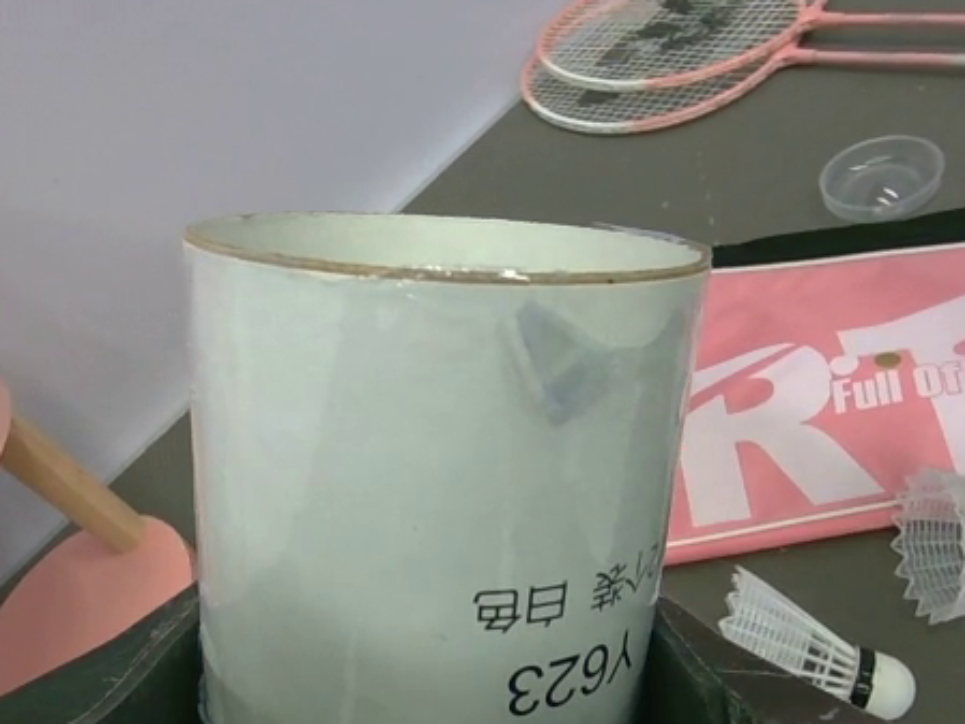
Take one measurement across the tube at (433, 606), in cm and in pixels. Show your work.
Real size: about 5.5 cm
Endpoints: (200, 606), (654, 606)
Size in the image = 654 - 200 = 454 px
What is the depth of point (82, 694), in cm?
9.2
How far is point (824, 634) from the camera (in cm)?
34.0
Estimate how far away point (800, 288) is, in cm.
46.7
